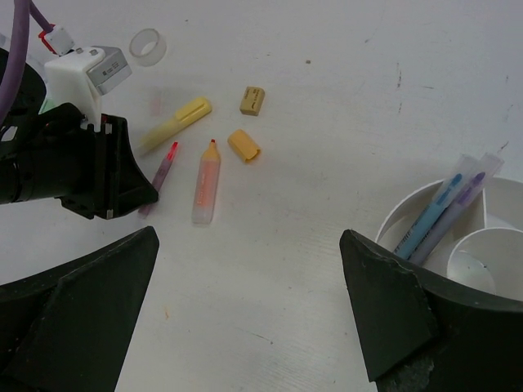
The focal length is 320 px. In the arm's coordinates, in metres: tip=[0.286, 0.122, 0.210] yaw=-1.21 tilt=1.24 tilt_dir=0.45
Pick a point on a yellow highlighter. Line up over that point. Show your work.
Yellow highlighter: pixel (197, 108)
Going straight down, the gripper lands at: (304, 279)
Offset right in the picture ~ -0.124 m
Offset up in the picture ~ 0.209 m
Picture right, in the arm's axes = (cos(yaw), sin(yaw)) = (cos(-1.21), sin(-1.21)) = (0.353, -0.936)
Picture up, in the arm's axes = (-sin(yaw), cos(yaw)) = (0.936, 0.353)
Move = offset right * picture right + offset up * picture up = -0.124 * (0.353, -0.936) + 0.209 * (0.936, 0.353) = (0.152, 0.190) m
New position = tip + move = (0.286, 0.122) + (0.152, 0.190) = (0.438, 0.312) m
Length of the move = sqrt(0.152**2 + 0.190**2) = 0.243 m
Lined up before the move (within 0.02 m)? 0.243 >= 0.02, so no
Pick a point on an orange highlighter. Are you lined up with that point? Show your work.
Orange highlighter: pixel (209, 163)
Going straight down, the gripper lands at: (304, 279)
Offset right in the picture ~ -0.106 m
Offset up in the picture ~ 0.134 m
Picture right, in the arm's axes = (cos(yaw), sin(yaw)) = (cos(-1.21), sin(-1.21)) = (0.353, -0.936)
Picture up, in the arm's axes = (-sin(yaw), cos(yaw)) = (0.936, 0.353)
Move = offset right * picture right + offset up * picture up = -0.106 * (0.353, -0.936) + 0.134 * (0.936, 0.353) = (0.088, 0.147) m
New position = tip + move = (0.286, 0.122) + (0.088, 0.147) = (0.374, 0.269) m
Length of the move = sqrt(0.088**2 + 0.147**2) = 0.171 m
Lined up (within 0.02 m)? 0.171 >= 0.02, so no
